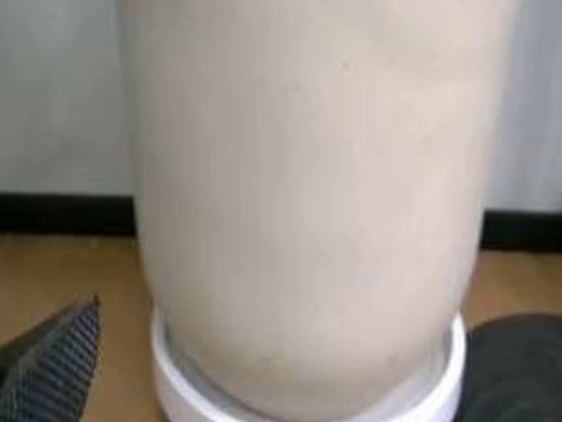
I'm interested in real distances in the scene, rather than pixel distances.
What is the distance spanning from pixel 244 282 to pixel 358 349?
123mm

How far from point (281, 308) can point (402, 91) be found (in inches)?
7.08

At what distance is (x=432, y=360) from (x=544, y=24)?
21.34 inches

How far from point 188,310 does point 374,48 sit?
27.0 centimetres

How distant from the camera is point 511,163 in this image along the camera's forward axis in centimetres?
108.3

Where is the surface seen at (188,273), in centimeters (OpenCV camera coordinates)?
(-9.0, 4.7, 58.4)

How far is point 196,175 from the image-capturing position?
53.8 centimetres

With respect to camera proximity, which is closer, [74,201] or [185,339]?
[185,339]

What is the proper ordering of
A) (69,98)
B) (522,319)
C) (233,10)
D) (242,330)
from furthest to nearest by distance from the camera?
(69,98)
(522,319)
(242,330)
(233,10)

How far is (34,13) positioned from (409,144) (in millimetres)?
765

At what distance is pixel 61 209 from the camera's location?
1126 millimetres

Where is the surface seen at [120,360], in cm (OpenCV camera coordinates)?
(-23.8, 16.6, 87.2)

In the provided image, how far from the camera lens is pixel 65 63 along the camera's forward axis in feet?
3.467

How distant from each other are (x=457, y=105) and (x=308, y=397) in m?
0.253

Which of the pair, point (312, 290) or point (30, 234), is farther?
point (30, 234)

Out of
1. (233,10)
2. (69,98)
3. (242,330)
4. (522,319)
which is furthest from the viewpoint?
(69,98)

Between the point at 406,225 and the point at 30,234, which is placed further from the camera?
the point at 30,234

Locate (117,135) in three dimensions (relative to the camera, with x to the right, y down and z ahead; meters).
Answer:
(-0.293, -0.099, 1.089)

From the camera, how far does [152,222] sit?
609mm

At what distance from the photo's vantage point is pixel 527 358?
0.793m

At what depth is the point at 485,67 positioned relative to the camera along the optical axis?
21.21 inches

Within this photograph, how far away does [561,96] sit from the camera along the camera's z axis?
41.10 inches

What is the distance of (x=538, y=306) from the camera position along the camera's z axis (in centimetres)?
99.2
